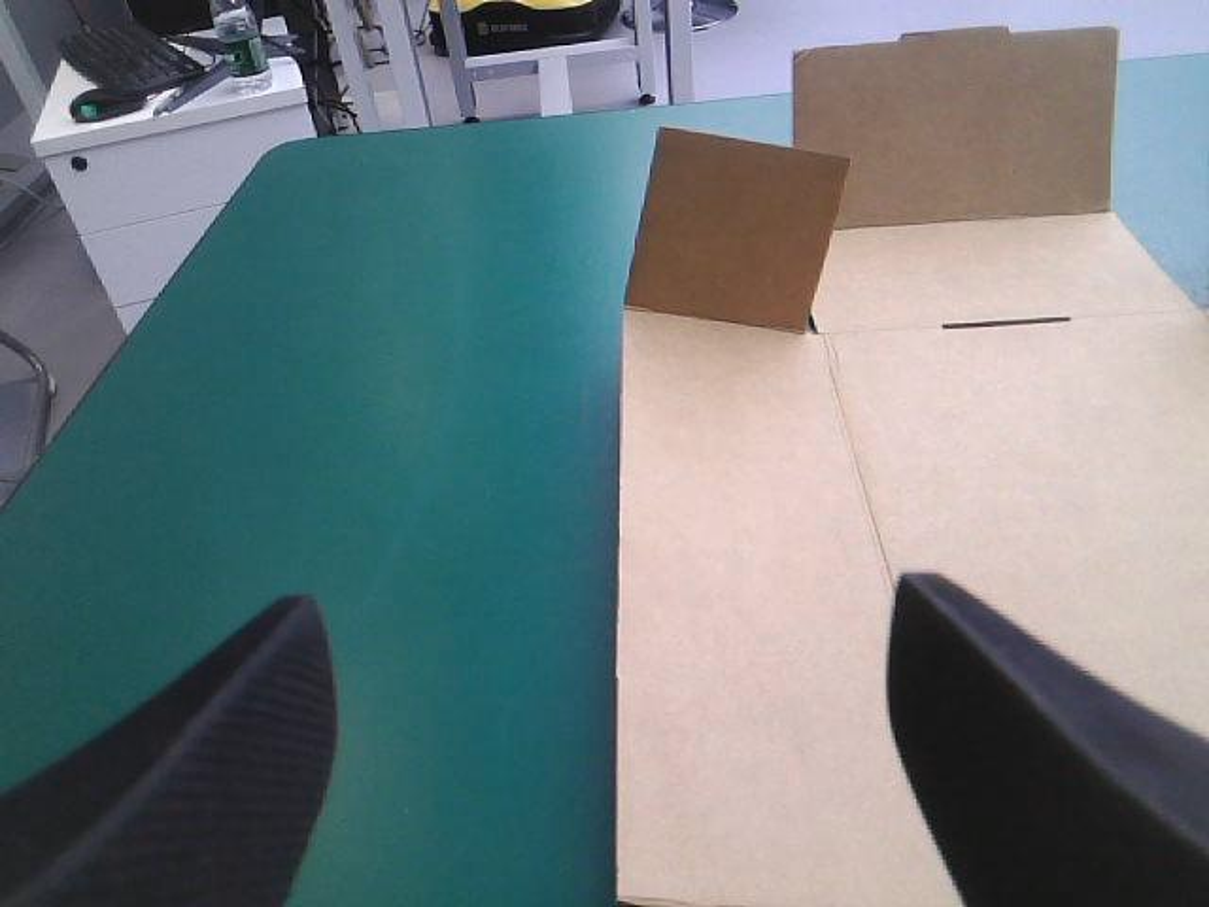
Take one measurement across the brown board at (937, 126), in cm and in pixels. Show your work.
Real size ≈ 16.8 cm
Opposite edges: (796, 135), (1111, 115)
Size in the image = √((1111 - 796)² + (135 - 115)²) = 316 px
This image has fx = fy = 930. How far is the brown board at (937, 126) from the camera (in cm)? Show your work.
Distance = focal length × real size / size in the image = 930 × 16.8 / 316 = 49.4 cm
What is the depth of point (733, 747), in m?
0.29
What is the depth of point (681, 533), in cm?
36.8
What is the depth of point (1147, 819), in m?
0.07
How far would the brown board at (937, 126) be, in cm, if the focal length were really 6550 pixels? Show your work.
Distance = focal length × real size / size in the image = 6550 × 16.8 / 316 = 348.2 cm
